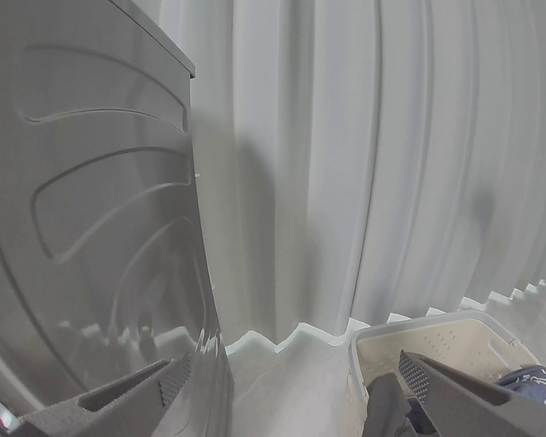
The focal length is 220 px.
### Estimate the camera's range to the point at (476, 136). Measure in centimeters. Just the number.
60.9

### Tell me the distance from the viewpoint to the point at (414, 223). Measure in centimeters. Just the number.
70.9

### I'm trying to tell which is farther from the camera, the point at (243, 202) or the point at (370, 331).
point at (243, 202)

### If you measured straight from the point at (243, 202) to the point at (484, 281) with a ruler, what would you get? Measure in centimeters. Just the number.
115.6

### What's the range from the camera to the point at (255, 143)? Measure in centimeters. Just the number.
56.8

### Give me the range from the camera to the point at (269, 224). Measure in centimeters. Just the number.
60.8

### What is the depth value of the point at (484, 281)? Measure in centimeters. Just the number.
78.1

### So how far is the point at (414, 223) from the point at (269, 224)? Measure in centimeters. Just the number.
51.9

